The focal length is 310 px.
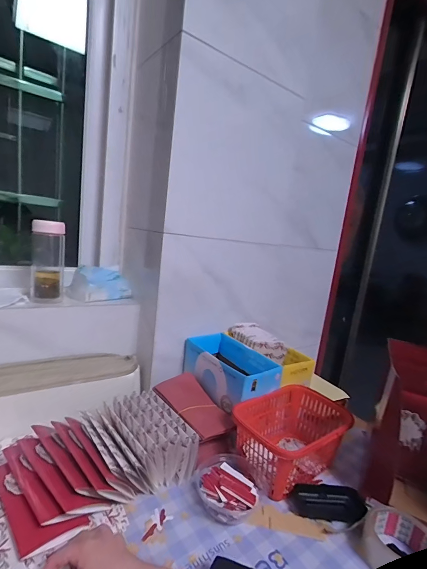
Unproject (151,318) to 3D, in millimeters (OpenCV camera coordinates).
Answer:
(-146, 80, 724)

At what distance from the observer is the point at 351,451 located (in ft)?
2.17

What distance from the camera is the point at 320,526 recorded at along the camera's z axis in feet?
1.52

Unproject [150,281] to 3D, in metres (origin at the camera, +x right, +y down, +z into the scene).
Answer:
(-0.182, -0.010, 0.890)

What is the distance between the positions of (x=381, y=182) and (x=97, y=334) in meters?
1.31

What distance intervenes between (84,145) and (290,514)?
0.93m

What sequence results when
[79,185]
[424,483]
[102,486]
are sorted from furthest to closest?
[79,185] → [424,483] → [102,486]

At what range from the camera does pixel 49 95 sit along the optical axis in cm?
98.4

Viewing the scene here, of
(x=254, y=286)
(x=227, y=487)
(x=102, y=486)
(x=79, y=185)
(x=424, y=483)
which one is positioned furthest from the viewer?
(x=254, y=286)

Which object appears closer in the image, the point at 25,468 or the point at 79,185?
the point at 25,468

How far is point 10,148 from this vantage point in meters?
0.93

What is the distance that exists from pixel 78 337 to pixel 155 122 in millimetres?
615

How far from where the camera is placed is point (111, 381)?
65.6 centimetres

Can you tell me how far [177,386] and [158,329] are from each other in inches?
5.49

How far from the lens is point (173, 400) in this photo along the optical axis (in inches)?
24.55

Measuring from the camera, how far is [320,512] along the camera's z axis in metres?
0.49

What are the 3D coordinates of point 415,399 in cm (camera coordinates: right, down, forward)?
(34.8, 19.9, 52.6)

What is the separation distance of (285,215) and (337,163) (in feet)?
1.09

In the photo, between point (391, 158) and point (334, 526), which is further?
point (391, 158)

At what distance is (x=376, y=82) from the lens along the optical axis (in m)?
1.01

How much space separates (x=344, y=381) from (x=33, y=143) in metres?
2.18

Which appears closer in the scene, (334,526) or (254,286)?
(334,526)

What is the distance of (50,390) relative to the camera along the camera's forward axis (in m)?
0.59
